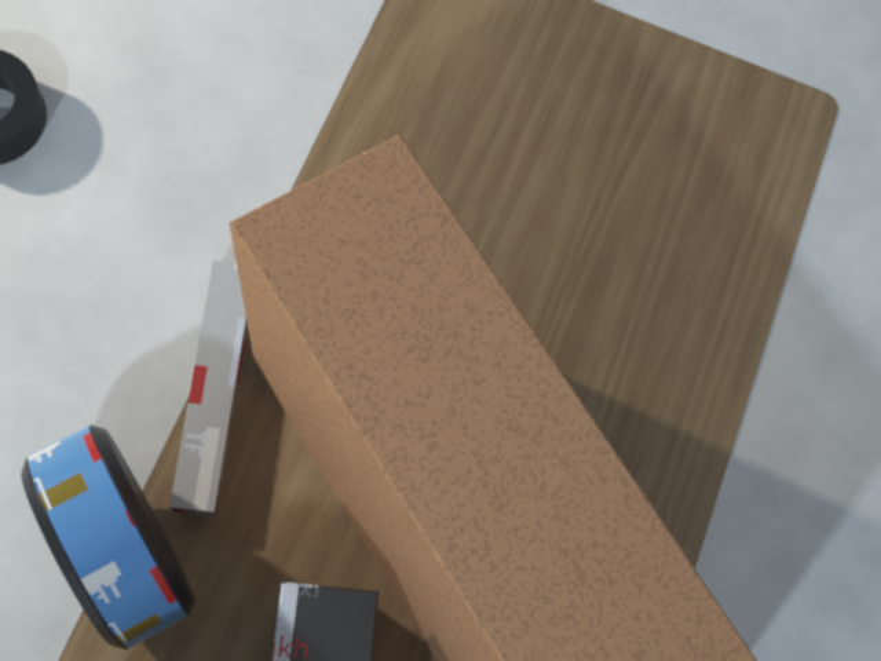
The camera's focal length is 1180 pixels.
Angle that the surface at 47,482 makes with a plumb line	61 degrees
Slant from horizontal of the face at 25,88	0 degrees
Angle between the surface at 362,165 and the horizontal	0 degrees
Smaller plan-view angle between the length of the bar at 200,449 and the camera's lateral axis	84 degrees
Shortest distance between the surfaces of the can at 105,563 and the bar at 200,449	7 mm
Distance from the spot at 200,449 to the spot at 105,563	93 mm
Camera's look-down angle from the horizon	70 degrees
